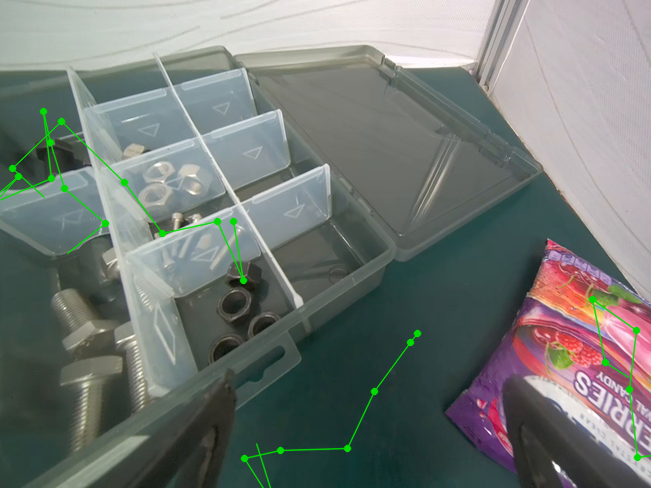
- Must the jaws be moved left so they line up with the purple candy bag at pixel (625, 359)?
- no
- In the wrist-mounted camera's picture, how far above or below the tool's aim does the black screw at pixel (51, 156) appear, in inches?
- up by 1.5 in
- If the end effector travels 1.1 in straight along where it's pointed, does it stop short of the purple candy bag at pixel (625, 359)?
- yes
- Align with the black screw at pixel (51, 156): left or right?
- left
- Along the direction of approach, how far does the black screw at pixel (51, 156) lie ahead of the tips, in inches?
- 7.0 in
